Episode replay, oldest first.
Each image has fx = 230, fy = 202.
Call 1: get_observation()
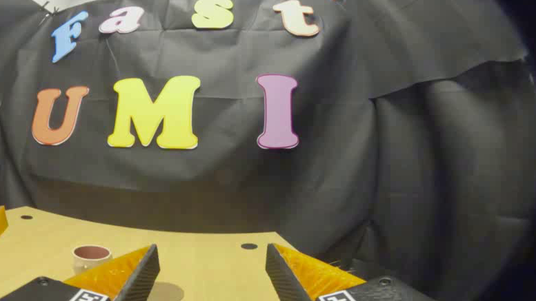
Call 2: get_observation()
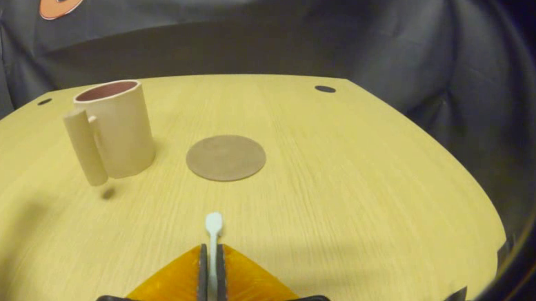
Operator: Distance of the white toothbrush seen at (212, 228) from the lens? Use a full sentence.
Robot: In this image, the depth of the white toothbrush seen at (212, 228) is roughly 159mm.
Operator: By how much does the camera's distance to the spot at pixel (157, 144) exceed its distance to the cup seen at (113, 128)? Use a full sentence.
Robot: Compared with the cup seen at (113, 128), the spot at pixel (157, 144) is farther from the lens by 104mm.
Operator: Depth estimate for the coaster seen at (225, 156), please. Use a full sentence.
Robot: In camera coordinates, the coaster seen at (225, 156) has a depth of 262mm.
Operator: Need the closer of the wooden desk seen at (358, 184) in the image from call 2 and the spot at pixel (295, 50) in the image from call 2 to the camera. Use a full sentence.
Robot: Of the wooden desk seen at (358, 184) in the image from call 2 and the spot at pixel (295, 50) in the image from call 2, nearest the camera position is the wooden desk seen at (358, 184) in the image from call 2.
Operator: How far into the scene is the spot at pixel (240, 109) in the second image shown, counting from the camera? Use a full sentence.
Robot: The distance between the camera and the spot at pixel (240, 109) in the second image shown comes out to 398mm.
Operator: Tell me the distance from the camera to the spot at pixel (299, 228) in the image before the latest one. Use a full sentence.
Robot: The spot at pixel (299, 228) in the image before the latest one appears at a camera distance of 809mm.
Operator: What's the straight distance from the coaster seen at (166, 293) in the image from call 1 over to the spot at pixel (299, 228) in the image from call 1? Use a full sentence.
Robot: Between the coaster seen at (166, 293) in the image from call 1 and the spot at pixel (299, 228) in the image from call 1, the distance is 578mm.
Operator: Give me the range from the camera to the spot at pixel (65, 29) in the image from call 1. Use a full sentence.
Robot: As far as I can tell, the spot at pixel (65, 29) in the image from call 1 is 693mm from the camera.
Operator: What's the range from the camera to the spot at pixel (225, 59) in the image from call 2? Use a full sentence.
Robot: The distance between the camera and the spot at pixel (225, 59) in the image from call 2 comes out to 592mm.
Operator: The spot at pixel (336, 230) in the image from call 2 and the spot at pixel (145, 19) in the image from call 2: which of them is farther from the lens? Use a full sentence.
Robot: For the spot at pixel (336, 230) in the image from call 2 versus the spot at pixel (145, 19) in the image from call 2, the deeper object is the spot at pixel (145, 19) in the image from call 2.
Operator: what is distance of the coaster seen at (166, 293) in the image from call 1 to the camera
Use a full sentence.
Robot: Looking through the camera, the coaster seen at (166, 293) in the image from call 1 is about 326mm away.
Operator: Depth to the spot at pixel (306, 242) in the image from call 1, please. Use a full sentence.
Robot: Measured from the camera, the spot at pixel (306, 242) in the image from call 1 is 807mm away.
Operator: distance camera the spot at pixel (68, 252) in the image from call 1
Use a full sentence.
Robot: The spot at pixel (68, 252) in the image from call 1 sits 354mm from the camera.
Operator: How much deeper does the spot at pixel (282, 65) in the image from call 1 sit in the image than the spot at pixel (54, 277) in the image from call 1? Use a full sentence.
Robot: The extra depth of the spot at pixel (282, 65) in the image from call 1 over the spot at pixel (54, 277) in the image from call 1 is 625mm.
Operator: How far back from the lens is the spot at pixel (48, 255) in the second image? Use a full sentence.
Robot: Relative to the camera, the spot at pixel (48, 255) in the second image sits at a depth of 98mm.
